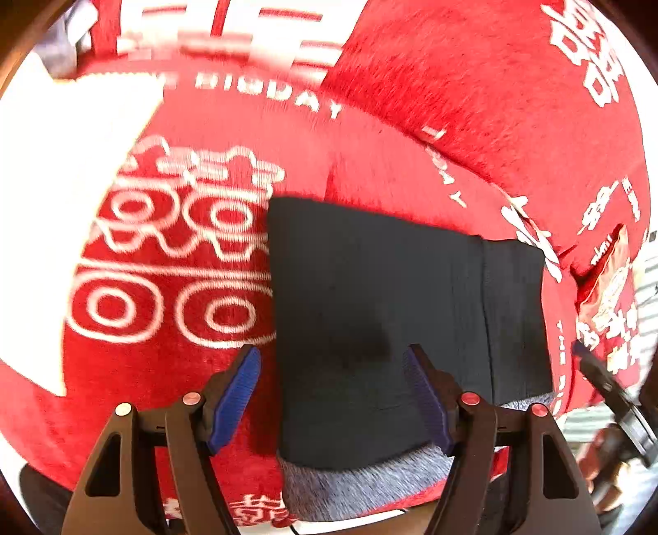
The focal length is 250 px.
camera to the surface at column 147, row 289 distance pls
approximately 130 millimetres
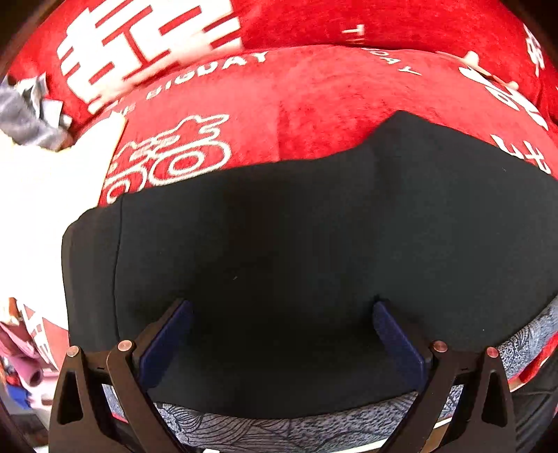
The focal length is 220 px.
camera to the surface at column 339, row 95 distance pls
approximately 189 millimetres
